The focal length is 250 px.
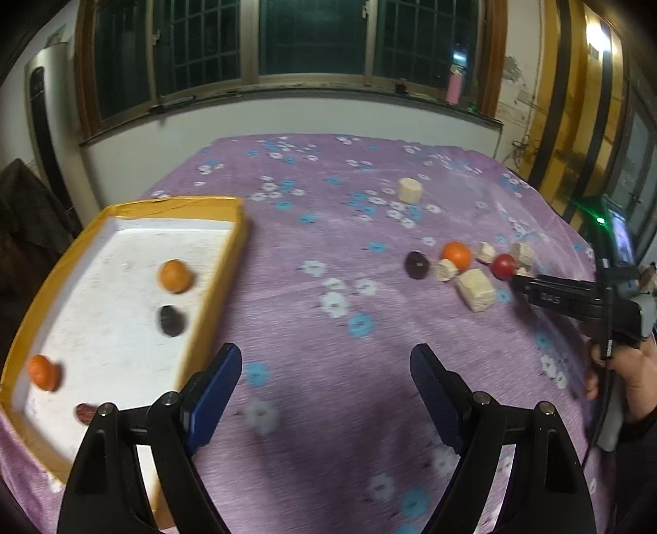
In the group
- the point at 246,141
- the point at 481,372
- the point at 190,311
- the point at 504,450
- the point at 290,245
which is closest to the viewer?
the point at 504,450

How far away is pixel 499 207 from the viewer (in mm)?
349

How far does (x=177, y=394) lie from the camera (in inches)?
2.75

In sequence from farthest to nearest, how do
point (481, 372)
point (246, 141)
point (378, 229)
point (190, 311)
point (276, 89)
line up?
point (276, 89) > point (246, 141) > point (378, 229) > point (190, 311) > point (481, 372)

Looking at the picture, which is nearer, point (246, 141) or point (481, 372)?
point (481, 372)

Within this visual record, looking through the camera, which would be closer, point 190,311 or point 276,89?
point 190,311

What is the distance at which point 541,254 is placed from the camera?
0.268 meters

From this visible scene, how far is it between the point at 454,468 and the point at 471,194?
16.37 inches

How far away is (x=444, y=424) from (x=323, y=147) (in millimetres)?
553

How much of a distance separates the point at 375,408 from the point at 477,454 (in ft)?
0.372

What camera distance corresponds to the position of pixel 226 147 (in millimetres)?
501

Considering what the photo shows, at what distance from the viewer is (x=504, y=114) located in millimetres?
897

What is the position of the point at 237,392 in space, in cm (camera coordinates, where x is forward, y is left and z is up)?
(15.4, 6.1, -8.0)

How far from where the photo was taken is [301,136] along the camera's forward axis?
570mm

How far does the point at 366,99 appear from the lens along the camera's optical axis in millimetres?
981

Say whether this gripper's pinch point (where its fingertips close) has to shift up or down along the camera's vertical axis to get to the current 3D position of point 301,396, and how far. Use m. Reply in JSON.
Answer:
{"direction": "down", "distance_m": 0.045}

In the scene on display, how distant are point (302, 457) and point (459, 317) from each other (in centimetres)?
17.2

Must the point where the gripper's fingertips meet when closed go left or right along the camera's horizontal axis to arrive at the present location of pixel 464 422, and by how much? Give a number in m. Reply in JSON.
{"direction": "right", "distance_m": 0.044}

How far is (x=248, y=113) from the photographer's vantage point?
103.7cm

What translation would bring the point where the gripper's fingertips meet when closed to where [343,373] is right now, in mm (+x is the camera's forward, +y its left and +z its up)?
(39, -12, -33)

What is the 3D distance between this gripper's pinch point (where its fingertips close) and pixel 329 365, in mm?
51

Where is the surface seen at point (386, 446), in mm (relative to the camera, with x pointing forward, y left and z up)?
(131, -38, -107)

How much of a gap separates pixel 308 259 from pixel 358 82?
1.236m

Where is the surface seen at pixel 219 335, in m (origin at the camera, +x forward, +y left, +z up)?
(0.186, 0.085, -0.046)

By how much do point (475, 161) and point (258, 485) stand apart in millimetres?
730

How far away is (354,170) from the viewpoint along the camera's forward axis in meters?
0.420

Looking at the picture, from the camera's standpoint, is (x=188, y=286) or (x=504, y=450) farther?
(x=188, y=286)
